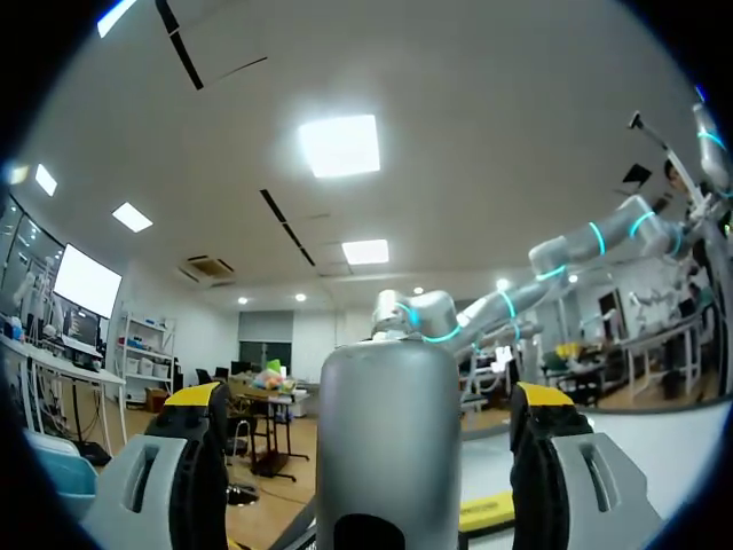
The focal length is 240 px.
From this vantage point, how far off is the surface at (317,308)? Report lengths in cm. Round it. Don't use digits. five hundred forty-seven centimetres
Is it the case that the surface at (333,182) lies farther from the camera than the surface at (408,267)? Return a boolean. false
Which one is farther, camera-wise: the surface at (348,177) or the surface at (253,267)? the surface at (253,267)
Depth to the surface at (299,316), please. Report lengths in cm. Round it. Don't use digits. five hundred forty-two centimetres
Give me the direct distance from the surface at (348,177) to the surface at (317,308). Report lengths in cm. Round it. Don't use digits. three hundred eighty-five centimetres
Tell me the distance from the viewpoint to the surface at (407,189). Report lengths in cm. Round it. Don't use digits. two hundred thirty centimetres
Measure how far the surface at (408,267) and the surface at (333,182) are from each other. Report lengths in cm. Round it. Don't use digits. two hundred thirteen centimetres
